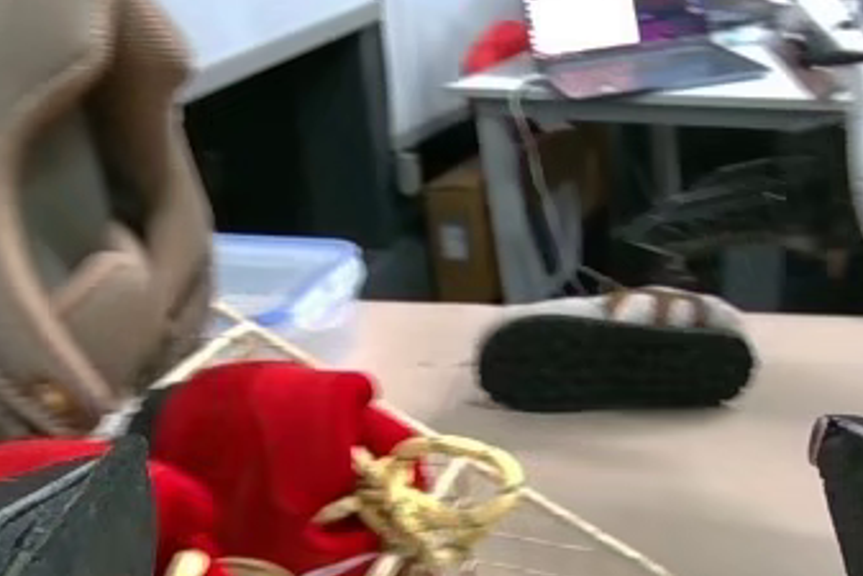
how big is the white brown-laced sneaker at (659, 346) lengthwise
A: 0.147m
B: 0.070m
A
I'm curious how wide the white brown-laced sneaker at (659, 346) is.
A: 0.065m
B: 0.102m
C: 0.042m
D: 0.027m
A
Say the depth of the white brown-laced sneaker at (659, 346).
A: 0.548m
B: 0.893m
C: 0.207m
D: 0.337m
A
